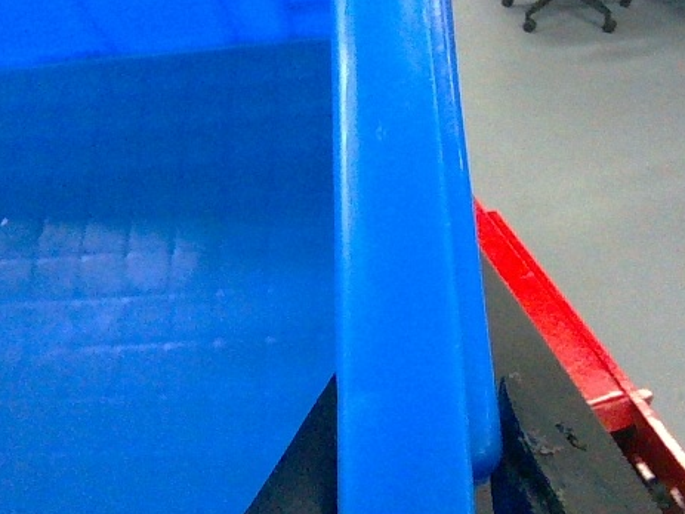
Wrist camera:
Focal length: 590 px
Q1. Where along the depth axis is point (346, 212), counting from the camera? I need it in centimeters.
A1. 7.8 centimetres.

Q2. How much farther from the viewer is point (162, 212) than point (234, 403)? I need it in centimeters.
A2. 3.8 centimetres.

Q3. From the camera's point of view, is point (301, 477) or point (156, 251) farther away?
A3. Point (156, 251).

Q4. How far is point (301, 477) from point (162, 212)? I need it in centimeters.
A4. 21.3 centimetres.

Q5. Is distance camera to point (73, 507) smaller than 51 centimetres? Write 1 for yes and 0 for no.
A5. 1

Q6. camera to point (230, 428) distance pls
I need it in centimeters.
A6. 22.4 centimetres.

Q7. How far is point (230, 428) located from point (156, 251)? I need it in centimeters.
A7. 8.6 centimetres.

Q8. How far are point (234, 403) and point (73, 507) from each other? I need it in centimeters.
A8. 7.0 centimetres.

